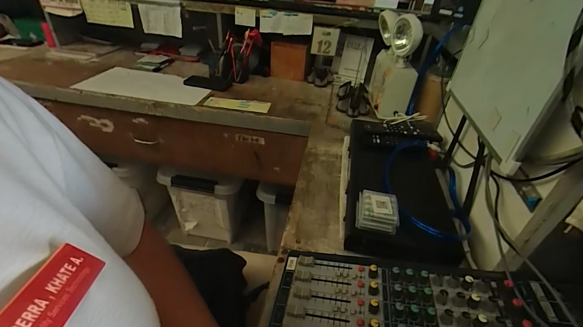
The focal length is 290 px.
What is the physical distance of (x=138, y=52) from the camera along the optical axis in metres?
1.334

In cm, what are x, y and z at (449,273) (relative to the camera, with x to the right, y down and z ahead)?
(20.9, 14.5, 38.2)

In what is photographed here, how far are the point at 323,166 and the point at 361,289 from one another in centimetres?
35.7

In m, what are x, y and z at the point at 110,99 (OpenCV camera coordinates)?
(-0.613, -0.217, 0.975)

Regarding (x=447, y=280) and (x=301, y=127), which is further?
(x=301, y=127)

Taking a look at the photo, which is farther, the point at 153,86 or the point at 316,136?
the point at 153,86

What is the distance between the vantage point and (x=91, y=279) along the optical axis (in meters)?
0.138

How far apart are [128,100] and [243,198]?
0.772 m

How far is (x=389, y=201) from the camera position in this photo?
46.6cm

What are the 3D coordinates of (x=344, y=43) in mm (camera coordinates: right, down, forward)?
(209, -476, 1142)

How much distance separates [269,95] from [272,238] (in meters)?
0.653

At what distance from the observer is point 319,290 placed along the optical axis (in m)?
0.379

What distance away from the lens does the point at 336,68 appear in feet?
3.941

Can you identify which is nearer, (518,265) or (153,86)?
(518,265)

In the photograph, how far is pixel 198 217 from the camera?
1416 millimetres

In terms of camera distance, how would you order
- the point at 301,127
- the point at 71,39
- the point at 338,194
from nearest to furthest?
the point at 338,194 → the point at 301,127 → the point at 71,39

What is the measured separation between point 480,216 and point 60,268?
605 mm

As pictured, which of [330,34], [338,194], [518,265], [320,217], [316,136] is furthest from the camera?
[330,34]

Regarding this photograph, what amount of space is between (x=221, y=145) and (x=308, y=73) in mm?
479

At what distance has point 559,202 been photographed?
13.95 inches

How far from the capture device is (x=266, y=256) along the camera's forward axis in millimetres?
879

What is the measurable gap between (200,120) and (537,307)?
35.90 inches

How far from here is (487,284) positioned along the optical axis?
14.22 inches
